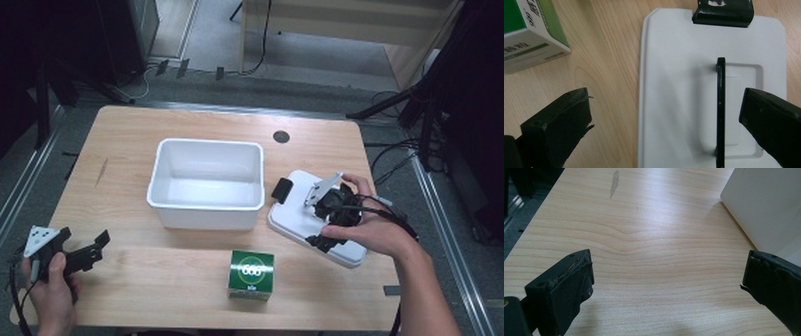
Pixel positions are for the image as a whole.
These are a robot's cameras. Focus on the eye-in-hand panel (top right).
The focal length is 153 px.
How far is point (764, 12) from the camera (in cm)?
21.3
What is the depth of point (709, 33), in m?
0.173
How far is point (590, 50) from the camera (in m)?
0.185
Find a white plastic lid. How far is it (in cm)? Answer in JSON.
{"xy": [672, 105], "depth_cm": 16.7}
